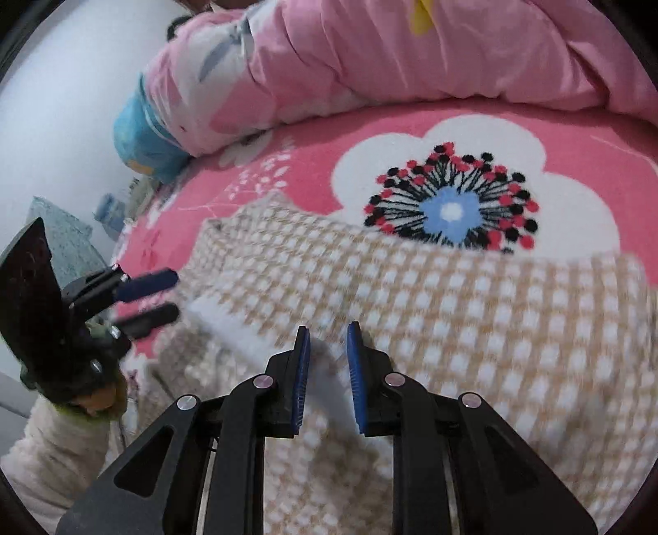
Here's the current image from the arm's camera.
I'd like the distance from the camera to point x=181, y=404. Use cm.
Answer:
Approximately 5.8 cm.
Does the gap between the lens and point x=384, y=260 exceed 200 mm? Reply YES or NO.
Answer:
NO.
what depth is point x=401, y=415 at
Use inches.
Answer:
Approximately 2.4 in.
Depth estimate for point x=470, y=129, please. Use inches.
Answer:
Approximately 6.6 in.
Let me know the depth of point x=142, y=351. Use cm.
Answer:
Approximately 33.5 cm.
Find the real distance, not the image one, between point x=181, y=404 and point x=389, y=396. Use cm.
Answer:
Approximately 6.4 cm.
